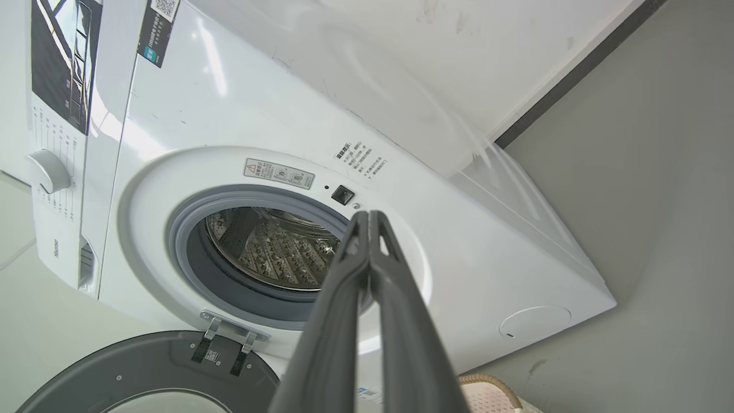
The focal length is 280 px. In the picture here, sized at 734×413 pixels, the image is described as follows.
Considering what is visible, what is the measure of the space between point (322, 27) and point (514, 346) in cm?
65.2

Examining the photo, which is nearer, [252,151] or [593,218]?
[252,151]

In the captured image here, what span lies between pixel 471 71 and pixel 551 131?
0.920ft

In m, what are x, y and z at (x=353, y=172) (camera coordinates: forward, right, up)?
(0.310, -0.013, 0.035)

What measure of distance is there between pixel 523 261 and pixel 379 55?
0.518 metres

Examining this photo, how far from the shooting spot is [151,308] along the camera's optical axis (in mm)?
529

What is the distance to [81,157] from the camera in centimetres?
33.0

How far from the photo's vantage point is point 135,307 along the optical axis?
529 mm

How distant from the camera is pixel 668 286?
1.321 feet

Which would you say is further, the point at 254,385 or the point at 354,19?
the point at 354,19

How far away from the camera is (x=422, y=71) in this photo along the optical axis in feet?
2.627

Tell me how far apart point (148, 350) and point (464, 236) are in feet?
1.824

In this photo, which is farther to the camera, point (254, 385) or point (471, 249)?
point (254, 385)

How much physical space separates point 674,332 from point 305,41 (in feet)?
2.083

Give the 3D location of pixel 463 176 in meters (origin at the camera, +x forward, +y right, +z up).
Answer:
(0.364, 0.126, 0.037)

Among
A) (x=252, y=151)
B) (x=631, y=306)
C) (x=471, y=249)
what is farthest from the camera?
(x=631, y=306)

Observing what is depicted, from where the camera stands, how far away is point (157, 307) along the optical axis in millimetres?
518

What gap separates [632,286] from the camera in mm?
445

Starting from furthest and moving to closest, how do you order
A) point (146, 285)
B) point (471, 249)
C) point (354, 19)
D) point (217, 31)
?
point (354, 19) > point (146, 285) > point (471, 249) > point (217, 31)

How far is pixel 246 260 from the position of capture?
2.462 ft

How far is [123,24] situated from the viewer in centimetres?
23.8

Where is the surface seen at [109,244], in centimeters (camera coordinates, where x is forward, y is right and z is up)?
(42.1, -39.4, -6.1)

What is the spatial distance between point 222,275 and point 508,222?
20.23 inches
